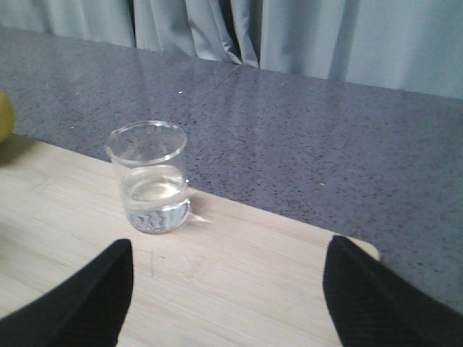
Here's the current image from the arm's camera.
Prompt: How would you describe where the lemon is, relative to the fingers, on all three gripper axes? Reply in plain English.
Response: 0.187 meters to the left, 0.008 meters up and 0.199 meters forward in the gripper frame.

